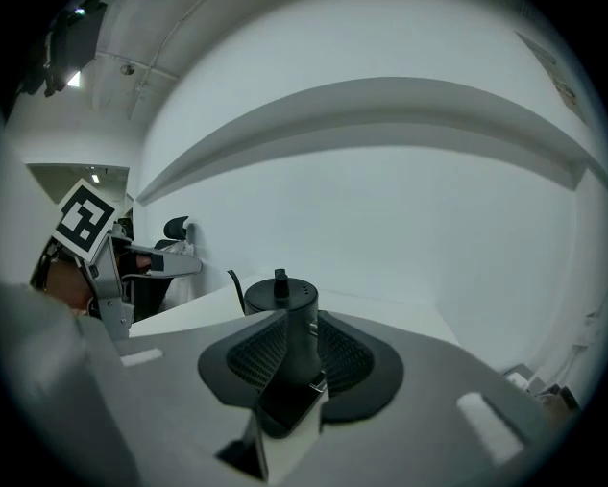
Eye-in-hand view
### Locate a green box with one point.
green box not visible

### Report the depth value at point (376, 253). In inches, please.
18.7

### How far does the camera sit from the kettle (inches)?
6.5

